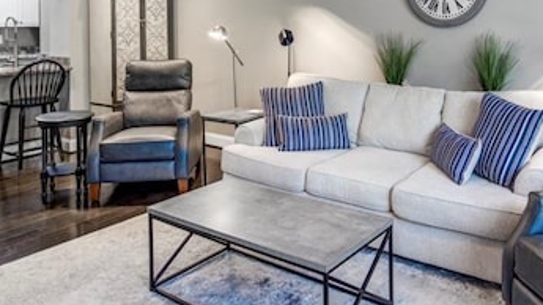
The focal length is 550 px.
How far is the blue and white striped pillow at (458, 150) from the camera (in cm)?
316.8
